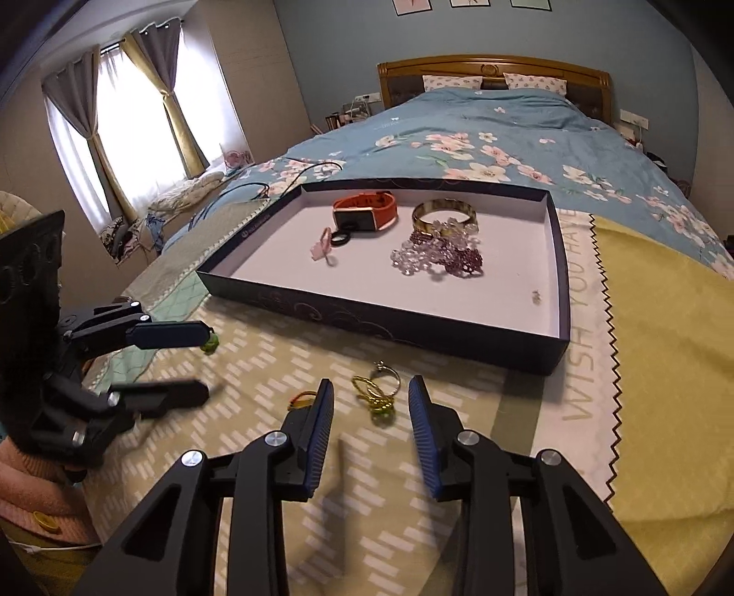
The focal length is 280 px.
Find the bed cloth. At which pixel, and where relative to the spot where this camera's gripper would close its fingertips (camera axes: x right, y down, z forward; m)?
(294, 353), offset (-0.050, -0.013, 0.051)

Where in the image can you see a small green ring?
(210, 345)

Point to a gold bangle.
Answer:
[443,213]

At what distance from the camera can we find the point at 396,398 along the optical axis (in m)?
0.14

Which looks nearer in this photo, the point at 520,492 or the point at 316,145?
the point at 520,492

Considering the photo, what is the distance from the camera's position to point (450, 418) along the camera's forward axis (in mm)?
91

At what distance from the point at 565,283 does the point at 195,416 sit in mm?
249

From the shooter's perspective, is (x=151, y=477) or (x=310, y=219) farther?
(x=310, y=219)

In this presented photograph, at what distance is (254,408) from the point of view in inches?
6.14

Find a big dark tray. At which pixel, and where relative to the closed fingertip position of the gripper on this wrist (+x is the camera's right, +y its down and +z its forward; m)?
(562, 275), offset (0.119, -0.062, 0.014)

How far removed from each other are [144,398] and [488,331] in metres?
0.17

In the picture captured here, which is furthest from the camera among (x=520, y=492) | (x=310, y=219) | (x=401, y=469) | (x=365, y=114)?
(x=365, y=114)

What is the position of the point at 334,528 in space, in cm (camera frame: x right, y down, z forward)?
(-1.6, 9.6, 10.2)

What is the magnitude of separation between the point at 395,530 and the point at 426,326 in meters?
0.10

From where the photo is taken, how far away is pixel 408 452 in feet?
0.40

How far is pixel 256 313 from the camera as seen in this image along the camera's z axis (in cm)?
21.7

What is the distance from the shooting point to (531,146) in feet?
2.15

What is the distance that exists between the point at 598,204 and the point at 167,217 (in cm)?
235.5

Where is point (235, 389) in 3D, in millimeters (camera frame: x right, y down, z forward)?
(-88, 48, 168)

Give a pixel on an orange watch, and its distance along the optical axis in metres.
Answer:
[367, 211], 0.244 metres

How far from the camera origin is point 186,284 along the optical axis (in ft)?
0.94

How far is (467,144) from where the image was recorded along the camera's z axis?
0.60 metres
